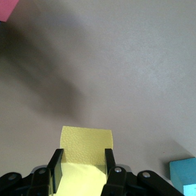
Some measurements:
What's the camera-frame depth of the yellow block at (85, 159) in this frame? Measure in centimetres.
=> 15.0
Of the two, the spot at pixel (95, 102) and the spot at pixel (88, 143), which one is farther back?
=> spot at pixel (95, 102)
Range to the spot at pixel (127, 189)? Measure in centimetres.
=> 10.5
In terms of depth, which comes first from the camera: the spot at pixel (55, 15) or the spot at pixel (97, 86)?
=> spot at pixel (55, 15)
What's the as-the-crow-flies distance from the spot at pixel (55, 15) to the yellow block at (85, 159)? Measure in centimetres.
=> 21.5
